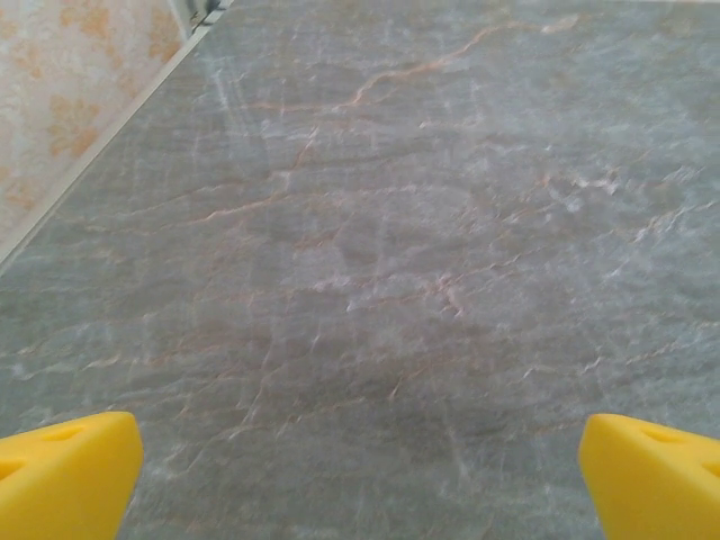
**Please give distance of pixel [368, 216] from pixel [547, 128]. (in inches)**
4.9 in.

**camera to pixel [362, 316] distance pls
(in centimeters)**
19.7 cm.

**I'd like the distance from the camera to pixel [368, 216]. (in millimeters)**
232 mm.

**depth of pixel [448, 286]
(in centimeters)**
20.3 cm.

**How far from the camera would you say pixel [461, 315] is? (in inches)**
7.6 in.

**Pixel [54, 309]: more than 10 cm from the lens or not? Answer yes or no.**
Yes.

